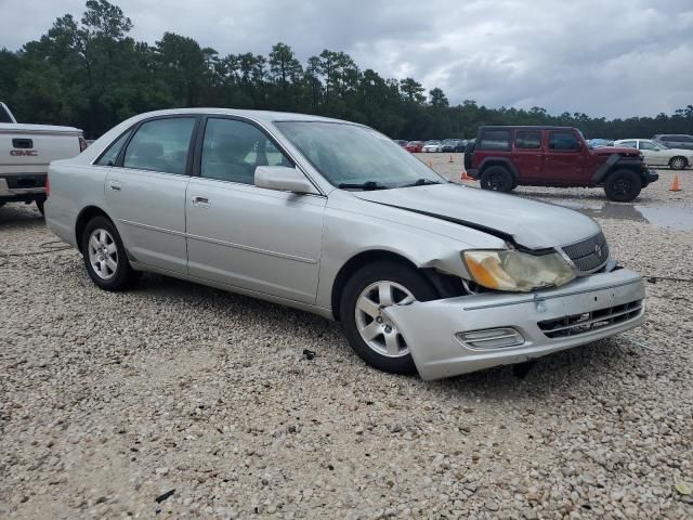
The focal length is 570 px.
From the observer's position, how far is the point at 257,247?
3828 millimetres

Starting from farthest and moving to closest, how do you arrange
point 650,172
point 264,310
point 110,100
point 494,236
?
point 110,100, point 650,172, point 264,310, point 494,236

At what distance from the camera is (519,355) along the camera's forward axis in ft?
9.52

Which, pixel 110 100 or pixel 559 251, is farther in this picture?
pixel 110 100

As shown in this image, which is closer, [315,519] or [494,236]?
[315,519]

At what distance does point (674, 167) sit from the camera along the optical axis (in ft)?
81.9

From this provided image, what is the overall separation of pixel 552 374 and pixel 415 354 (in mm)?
924

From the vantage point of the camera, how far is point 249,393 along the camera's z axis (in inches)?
125

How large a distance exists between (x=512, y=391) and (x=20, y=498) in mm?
2436

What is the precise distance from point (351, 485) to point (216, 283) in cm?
221

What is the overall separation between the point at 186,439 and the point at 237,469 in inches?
14.6

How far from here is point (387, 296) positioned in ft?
10.7

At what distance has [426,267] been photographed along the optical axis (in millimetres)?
3057

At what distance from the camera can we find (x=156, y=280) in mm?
5492

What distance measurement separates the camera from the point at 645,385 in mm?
3283

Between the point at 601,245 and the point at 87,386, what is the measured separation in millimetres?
3211

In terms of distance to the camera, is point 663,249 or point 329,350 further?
point 663,249

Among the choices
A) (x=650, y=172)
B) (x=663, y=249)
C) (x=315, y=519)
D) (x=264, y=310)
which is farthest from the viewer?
(x=650, y=172)

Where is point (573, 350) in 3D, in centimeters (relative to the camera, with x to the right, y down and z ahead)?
(148, 59, 372)

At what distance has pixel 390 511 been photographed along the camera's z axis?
2227 millimetres

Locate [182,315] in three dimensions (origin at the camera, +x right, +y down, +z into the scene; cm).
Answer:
(-129, 44, 446)

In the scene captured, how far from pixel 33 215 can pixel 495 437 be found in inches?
378

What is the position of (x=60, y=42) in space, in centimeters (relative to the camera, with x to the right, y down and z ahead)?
(-3563, -2701, 7075)
